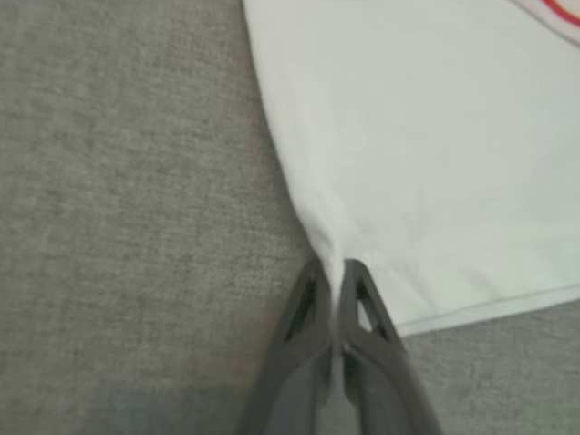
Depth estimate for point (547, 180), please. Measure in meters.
About 0.109 m

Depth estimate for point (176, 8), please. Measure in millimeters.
About 98 mm

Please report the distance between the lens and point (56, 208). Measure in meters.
About 0.089 m

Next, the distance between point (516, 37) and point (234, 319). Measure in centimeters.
About 10.3 cm

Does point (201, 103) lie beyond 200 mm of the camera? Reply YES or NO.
NO

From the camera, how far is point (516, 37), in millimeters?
About 116 mm

